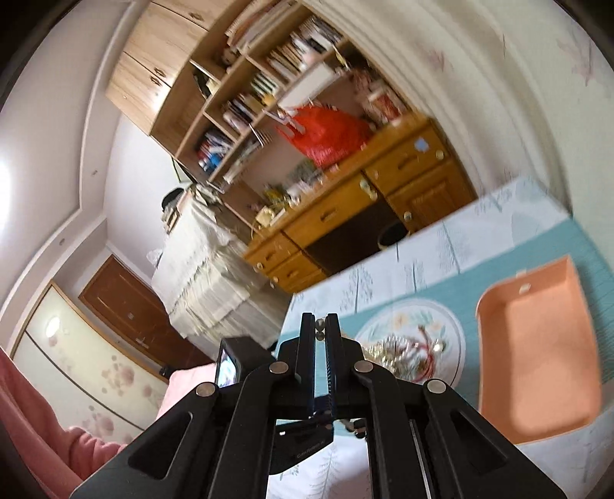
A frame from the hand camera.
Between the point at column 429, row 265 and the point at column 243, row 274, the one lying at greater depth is the point at column 243, row 274.
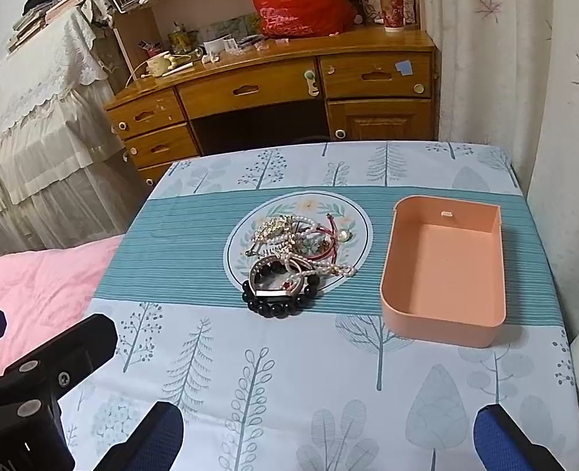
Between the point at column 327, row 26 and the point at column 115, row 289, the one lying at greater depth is the point at column 327, row 26.
